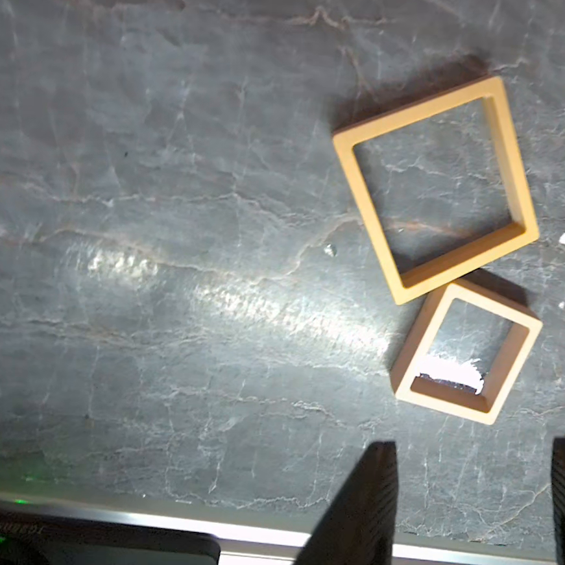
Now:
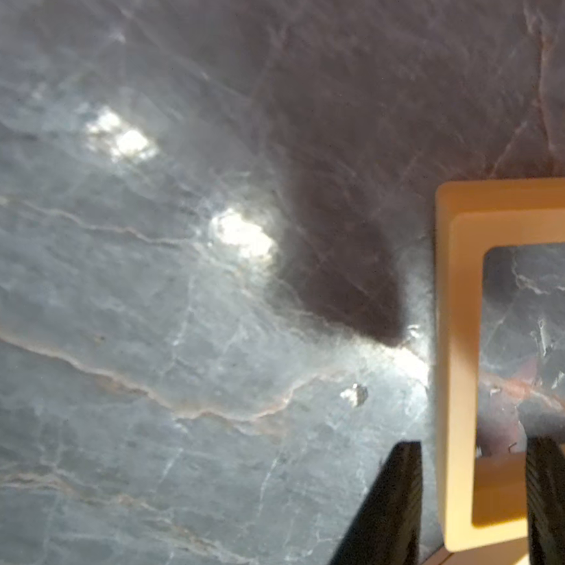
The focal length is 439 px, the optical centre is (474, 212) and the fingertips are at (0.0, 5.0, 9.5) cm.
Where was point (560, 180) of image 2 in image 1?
[384, 112]
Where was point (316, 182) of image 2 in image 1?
[276, 150]
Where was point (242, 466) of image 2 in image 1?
[288, 305]
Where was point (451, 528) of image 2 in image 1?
[395, 294]
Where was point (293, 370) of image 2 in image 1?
[296, 245]
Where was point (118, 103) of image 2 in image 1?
[187, 143]
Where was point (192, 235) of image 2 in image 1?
[231, 190]
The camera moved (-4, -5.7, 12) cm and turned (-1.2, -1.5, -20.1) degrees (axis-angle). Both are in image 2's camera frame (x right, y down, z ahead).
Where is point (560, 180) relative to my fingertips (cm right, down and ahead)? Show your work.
In image 1: (384, 112)
Lens distortion: small
With the camera's turn undone = (384, 112) rotated by (1.2, 1.5, 20.1) degrees = (437, 80)
Parallax in x = 437 - 560 = -123 px
Pixels from centre = 437 - 474 = -37 px
Depth = (focal length · move right - pixels from centre · move ahead) / parallax = (439 · (-4) - (-37) · 12) / (-123) = (-1756 - (-444)) / (-123) = -1312 / (-123) = 10.7 cm
Right of the camera = (x - centre x) · depth / focal length = (560 - 474) · 10.7 / 439 = 2.1 cm
Down from the camera = (y - centre y) · depth / focal length = (180 - 212) · 10.7 / 439 = -0.8 cm
Offset = (right, down, depth) - fingertips = (2.1, -0.8, 10.7) - (0.0, 5.0, 9.5) = (2.1, -5.8, 1.2) cm
Would the fingertips close on that exact spot? no
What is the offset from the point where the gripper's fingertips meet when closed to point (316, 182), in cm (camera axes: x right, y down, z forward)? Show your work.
In image 1: (276, 150)
Lens distortion: small
With the camera's turn undone = (276, 150) rotated by (1.2, 1.5, 20.1) degrees = (323, 79)
Parallax in y = 79 - 182 = -103 px
Pixels from centre = 79 - 212 = -133 px
Depth = (focal length · move down - pixels from centre · move ahead) / parallax = (439 · (-5.7) - (-133) · 12) / (-103) = (-2502.3 - (-1596)) / (-103) = -906.3 / (-103) = 8.8 cm
Right of the camera = (x - centre x) · depth / focal length = (316 - 474) · 8.8 / 439 = -3.2 cm
Down from the camera = (y - centre y) · depth / focal length = (182 - 212) · 8.8 / 439 = -0.6 cm
Offset = (right, down, depth) - fingertips = (-3.2, -0.6, 8.8) - (0.0, 5.0, 9.5) = (-3.2, -5.6, -0.7) cm
Would the fingertips close on that exact spot? no
